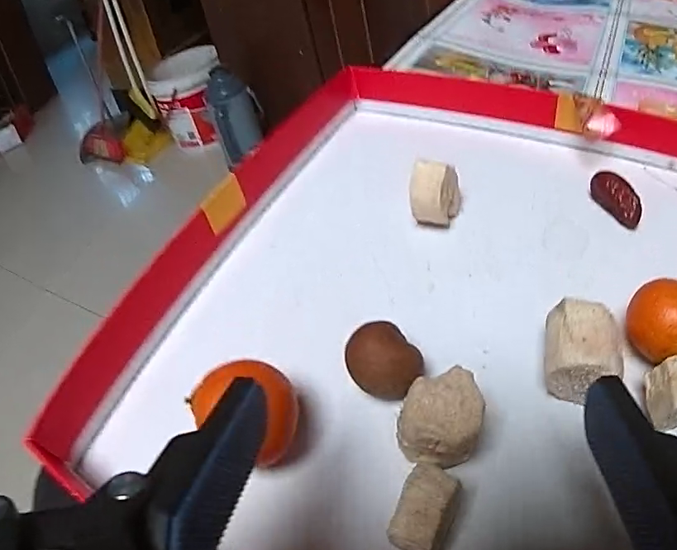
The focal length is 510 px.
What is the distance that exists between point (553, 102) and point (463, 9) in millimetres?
231

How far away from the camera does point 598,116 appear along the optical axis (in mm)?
219

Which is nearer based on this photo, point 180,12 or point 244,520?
point 244,520

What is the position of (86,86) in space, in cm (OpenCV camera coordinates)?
(-172.1, -120.3, 291.9)

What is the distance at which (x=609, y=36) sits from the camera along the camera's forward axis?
0.356m

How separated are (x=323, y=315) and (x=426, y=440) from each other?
79 mm

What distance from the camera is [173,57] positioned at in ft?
5.864

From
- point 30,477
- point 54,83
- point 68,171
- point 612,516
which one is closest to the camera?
point 612,516

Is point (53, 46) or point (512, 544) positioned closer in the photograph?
point (512, 544)

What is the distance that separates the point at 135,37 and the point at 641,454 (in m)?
2.162

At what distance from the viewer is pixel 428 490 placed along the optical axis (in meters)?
0.123

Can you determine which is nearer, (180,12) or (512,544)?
(512,544)

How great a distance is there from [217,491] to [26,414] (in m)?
1.417

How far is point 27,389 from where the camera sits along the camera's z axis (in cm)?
122.7

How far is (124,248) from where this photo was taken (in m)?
1.566

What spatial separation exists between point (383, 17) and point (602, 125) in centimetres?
139.2

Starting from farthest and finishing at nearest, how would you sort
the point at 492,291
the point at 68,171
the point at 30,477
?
the point at 68,171 > the point at 30,477 > the point at 492,291

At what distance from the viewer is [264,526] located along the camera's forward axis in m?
0.147

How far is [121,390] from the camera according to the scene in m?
0.188

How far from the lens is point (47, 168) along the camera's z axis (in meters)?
2.170

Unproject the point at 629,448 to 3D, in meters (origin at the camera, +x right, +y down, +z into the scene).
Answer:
(0.051, 0.032, 0.076)

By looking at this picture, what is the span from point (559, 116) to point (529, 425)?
0.170 m

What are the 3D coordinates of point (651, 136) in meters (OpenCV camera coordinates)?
(0.159, -0.072, 0.219)
